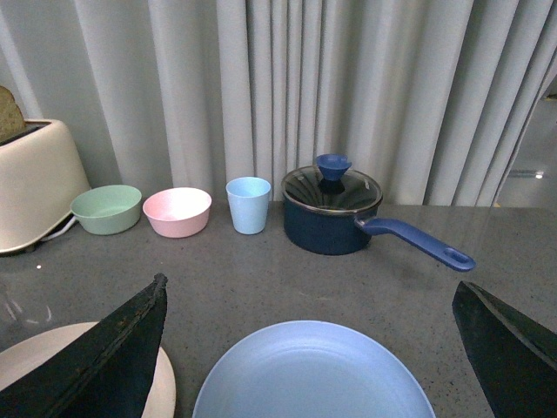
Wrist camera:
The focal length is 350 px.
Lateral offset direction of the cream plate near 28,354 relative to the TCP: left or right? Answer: left
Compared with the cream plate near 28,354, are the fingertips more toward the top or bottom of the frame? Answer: top
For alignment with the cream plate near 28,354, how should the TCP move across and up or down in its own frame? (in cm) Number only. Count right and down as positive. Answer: (-27.5, 24.4)
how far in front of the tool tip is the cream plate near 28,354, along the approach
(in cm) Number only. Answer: 16.4
